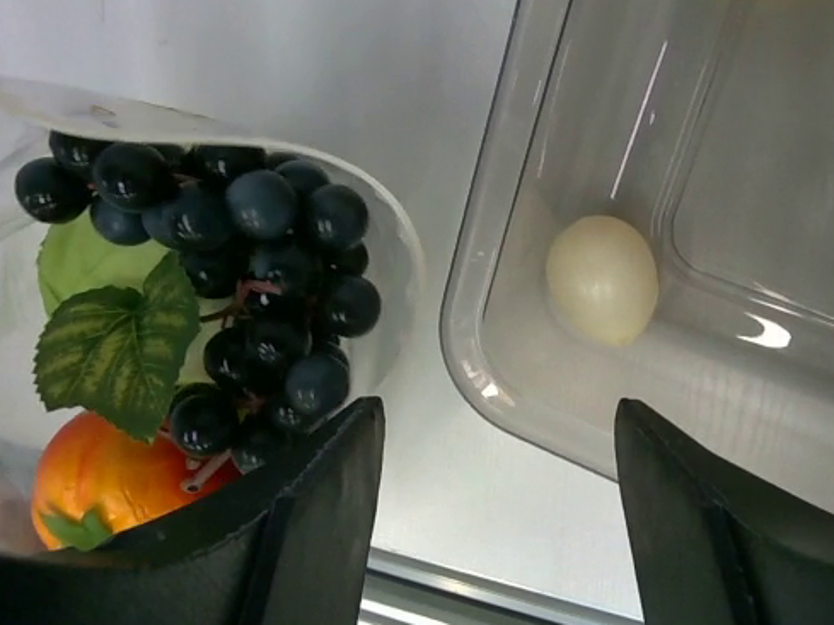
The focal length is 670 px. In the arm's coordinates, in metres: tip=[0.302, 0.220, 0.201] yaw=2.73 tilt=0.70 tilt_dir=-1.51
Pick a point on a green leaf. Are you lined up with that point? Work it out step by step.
Green leaf: at (113, 344)
Where the gripper would land, going straight down: (626, 288)
Error right in the image: about -0.112 m
Error up in the image: about 0.007 m (measured parallel to the ground, though from here the point appears below the landing spot)
Image right, in the arm's axes = (cos(yaw), sin(yaw)) = (cos(2.73), sin(2.73)) = (-0.916, 0.400)
Image up, in the arm's axes = (-sin(yaw), cos(yaw)) = (-0.400, -0.916)
Move = error right * image right + error up * image up = -0.112 * (-0.916, 0.400) + 0.007 * (-0.400, -0.916) = (0.100, -0.051) m
Target = tip + move = (0.302, 0.220) + (0.100, -0.051) = (0.402, 0.169) m
Distance to move = sqrt(0.100^2 + (-0.051)^2) = 0.112 m
Lined up (within 0.02 m)? 0.112 >= 0.02, so no
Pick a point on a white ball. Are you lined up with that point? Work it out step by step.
White ball: at (602, 268)
Where the gripper would land, going straight down: (626, 288)
Error right in the image: about -0.010 m
Error up in the image: about 0.008 m
Image right, in the arm's axes = (cos(yaw), sin(yaw)) = (cos(2.73), sin(2.73)) = (-0.916, 0.400)
Image up, in the arm's axes = (-sin(yaw), cos(yaw)) = (-0.400, -0.916)
Move = error right * image right + error up * image up = -0.010 * (-0.916, 0.400) + 0.008 * (-0.400, -0.916) = (0.006, -0.011) m
Target = tip + move = (0.302, 0.220) + (0.006, -0.011) = (0.308, 0.209) m
Distance to move = sqrt(0.006^2 + (-0.011)^2) = 0.013 m
Lined up (within 0.02 m)? 0.013 < 0.02, so yes
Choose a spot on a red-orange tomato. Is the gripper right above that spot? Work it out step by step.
Red-orange tomato: at (94, 468)
Where the gripper would land, going straight down: (626, 288)
Error right in the image: about -0.151 m
Error up in the image: about -0.045 m
Image right, in the arm's axes = (cos(yaw), sin(yaw)) = (cos(2.73), sin(2.73)) = (-0.916, 0.400)
Image up, in the arm's axes = (-sin(yaw), cos(yaw)) = (-0.400, -0.916)
Move = error right * image right + error up * image up = -0.151 * (-0.916, 0.400) + (-0.045) * (-0.400, -0.916) = (0.156, -0.019) m
Target = tip + move = (0.302, 0.220) + (0.156, -0.019) = (0.458, 0.201) m
Distance to move = sqrt(0.156^2 + (-0.019)^2) = 0.157 m
Lined up (within 0.02 m)? 0.157 >= 0.02, so no
